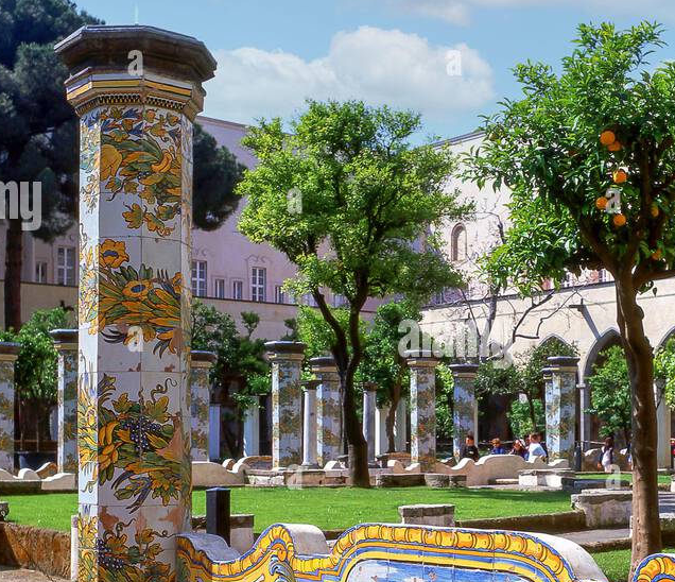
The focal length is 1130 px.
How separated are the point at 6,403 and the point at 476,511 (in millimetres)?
14134

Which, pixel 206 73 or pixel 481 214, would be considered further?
pixel 481 214

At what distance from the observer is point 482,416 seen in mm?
42502

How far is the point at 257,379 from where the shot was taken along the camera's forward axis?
120 ft

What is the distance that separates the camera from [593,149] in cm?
803

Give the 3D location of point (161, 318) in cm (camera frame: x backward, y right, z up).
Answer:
(-582, -88, -14)

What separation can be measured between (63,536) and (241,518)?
6.44 ft

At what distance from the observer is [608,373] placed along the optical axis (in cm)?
3110

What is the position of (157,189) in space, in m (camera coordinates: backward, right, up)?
(-5.92, -0.90, 0.50)

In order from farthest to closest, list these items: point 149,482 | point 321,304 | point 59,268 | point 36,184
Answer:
point 59,268
point 36,184
point 321,304
point 149,482

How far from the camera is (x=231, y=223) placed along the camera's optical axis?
4649 centimetres

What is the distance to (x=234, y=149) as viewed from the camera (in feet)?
152

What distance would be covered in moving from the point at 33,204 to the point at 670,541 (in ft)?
92.1

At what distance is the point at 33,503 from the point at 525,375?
20870mm

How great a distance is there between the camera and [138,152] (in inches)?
233

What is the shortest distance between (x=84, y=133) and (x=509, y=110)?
136 inches

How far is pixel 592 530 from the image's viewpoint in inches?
520

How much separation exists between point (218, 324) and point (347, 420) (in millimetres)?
16875

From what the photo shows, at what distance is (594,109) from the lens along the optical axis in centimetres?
806

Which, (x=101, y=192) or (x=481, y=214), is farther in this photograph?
(x=481, y=214)

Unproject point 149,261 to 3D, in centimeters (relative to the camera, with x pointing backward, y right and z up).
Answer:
(-583, -93, 14)

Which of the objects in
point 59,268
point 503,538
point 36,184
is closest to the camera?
point 503,538

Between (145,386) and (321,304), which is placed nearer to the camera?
(145,386)
